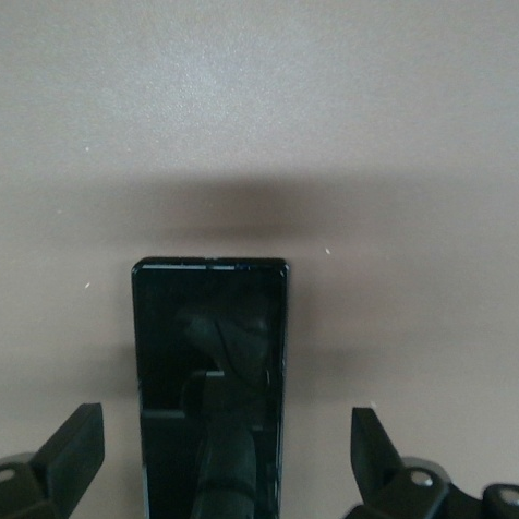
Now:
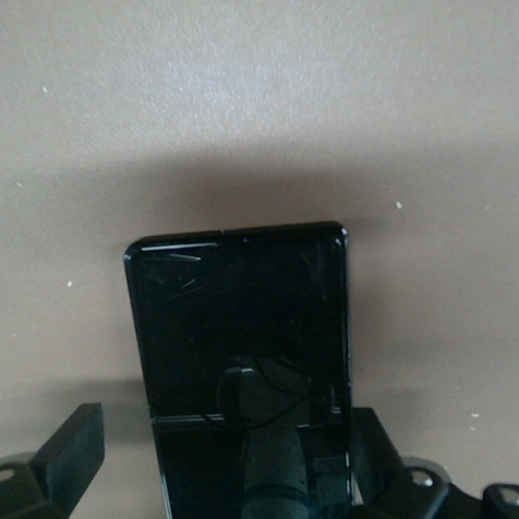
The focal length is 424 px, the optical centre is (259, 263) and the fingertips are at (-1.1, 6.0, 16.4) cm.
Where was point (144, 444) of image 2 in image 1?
[128, 400]
